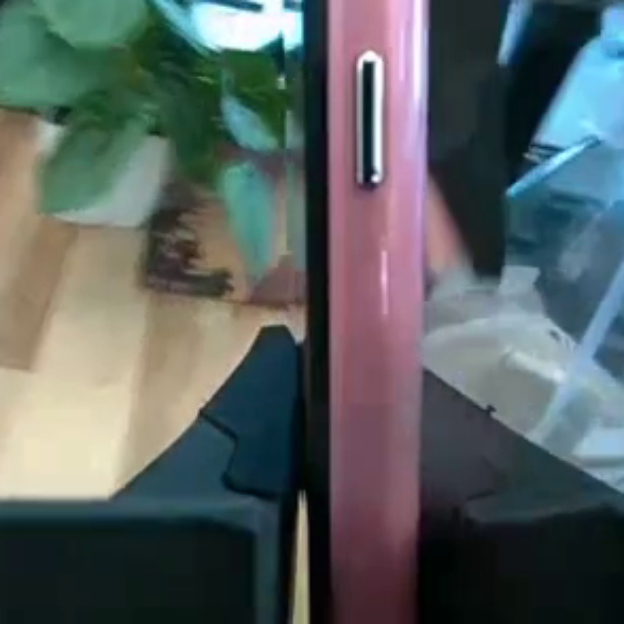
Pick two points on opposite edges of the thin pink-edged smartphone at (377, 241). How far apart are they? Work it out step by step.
Physical size ≈ 1.1 cm
Opposite edges: (306, 241), (421, 241)
Size in pixels = 421 − 306 = 115 px
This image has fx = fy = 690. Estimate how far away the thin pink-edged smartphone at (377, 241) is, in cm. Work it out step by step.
Depth = focal length × physical size / size in pixels = 690 × 1.1 / 115 = 6.6 cm
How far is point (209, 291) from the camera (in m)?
0.360
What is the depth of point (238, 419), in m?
0.074
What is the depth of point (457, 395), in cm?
8.1
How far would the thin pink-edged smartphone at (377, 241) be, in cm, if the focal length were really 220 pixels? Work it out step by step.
Depth = focal length × physical size / size in pixels = 220 × 1.1 / 115 = 2.1 cm
